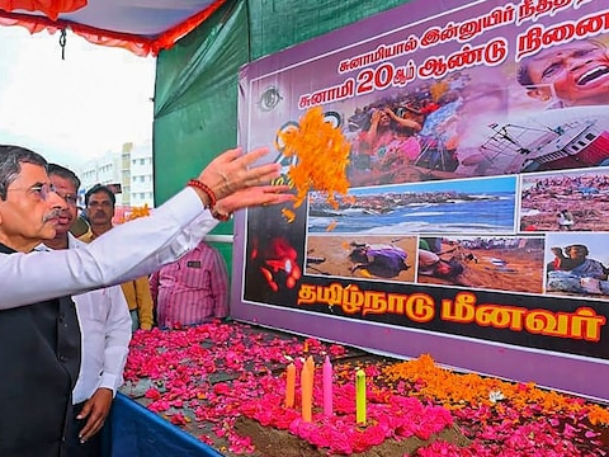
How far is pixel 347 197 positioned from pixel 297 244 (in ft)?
1.57

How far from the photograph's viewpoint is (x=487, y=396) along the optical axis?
2.12 m

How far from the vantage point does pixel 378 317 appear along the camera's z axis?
2.85m

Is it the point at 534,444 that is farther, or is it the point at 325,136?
the point at 325,136

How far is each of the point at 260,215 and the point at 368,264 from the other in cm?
98

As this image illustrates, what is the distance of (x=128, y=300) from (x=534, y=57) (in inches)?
99.6

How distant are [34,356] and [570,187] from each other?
74.2 inches

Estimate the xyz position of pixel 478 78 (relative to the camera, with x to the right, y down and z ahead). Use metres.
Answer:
(0.75, -0.65, 2.43)

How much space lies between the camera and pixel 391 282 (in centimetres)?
279

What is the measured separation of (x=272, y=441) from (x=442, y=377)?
38.6 inches

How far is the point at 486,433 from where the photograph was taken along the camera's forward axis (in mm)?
1694

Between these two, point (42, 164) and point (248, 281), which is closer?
point (42, 164)

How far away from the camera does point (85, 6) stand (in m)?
4.46

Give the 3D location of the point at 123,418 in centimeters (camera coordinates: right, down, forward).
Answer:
(-69, 73, 212)

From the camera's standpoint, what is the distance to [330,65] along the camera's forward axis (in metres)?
3.18

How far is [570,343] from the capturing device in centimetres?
213

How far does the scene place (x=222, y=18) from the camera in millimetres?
4440

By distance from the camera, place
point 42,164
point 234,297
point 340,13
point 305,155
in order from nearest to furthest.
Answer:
point 42,164 < point 305,155 < point 340,13 < point 234,297

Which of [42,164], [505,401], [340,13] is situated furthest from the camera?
[340,13]

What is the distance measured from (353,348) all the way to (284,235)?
85cm

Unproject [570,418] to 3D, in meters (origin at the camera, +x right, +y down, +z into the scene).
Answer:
(0.89, 0.64, 1.91)

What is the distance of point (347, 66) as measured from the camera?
308cm
